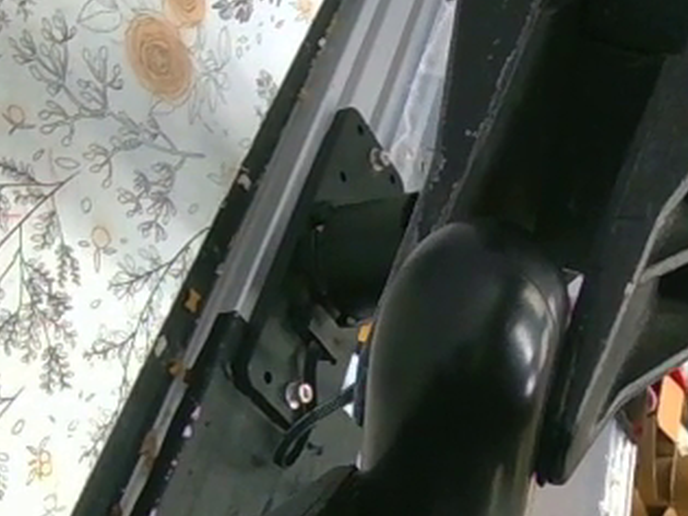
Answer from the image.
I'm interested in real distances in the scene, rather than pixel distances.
* **point-to-point distance the spot at column 669, row 394–the spot at column 354, row 348:** 304.2 cm
* **depth excess of the spot at column 370, row 182 over the spot at column 551, row 265:** 45.1 cm
* **direct distance the spot at column 422, row 228–the spot at column 370, row 182:** 42.6 cm
* **the spot at column 623, row 51 or the spot at column 422, row 228 nearer camera:** the spot at column 422, row 228
* **direct distance the spot at column 544, row 213–the spot at column 551, row 265:** 4.4 cm
* **the spot at column 354, row 348 range from camera:** 53.4 cm
